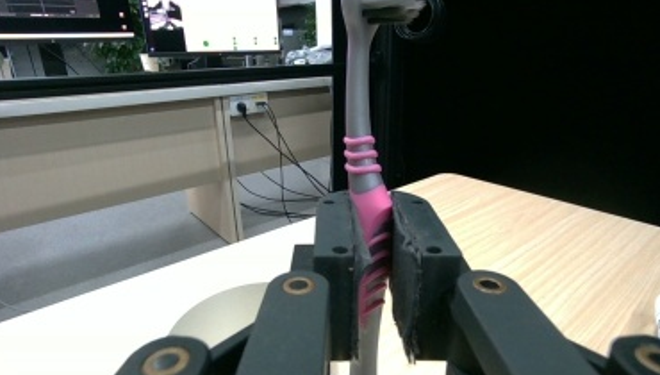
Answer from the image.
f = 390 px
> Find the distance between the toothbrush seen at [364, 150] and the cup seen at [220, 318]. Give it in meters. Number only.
0.144
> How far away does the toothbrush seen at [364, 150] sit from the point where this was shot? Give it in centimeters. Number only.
9.4
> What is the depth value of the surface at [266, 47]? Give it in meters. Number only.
2.026
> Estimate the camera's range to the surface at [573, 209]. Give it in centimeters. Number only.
51.1
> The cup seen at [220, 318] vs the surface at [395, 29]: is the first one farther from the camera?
no
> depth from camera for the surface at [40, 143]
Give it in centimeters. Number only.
133.7
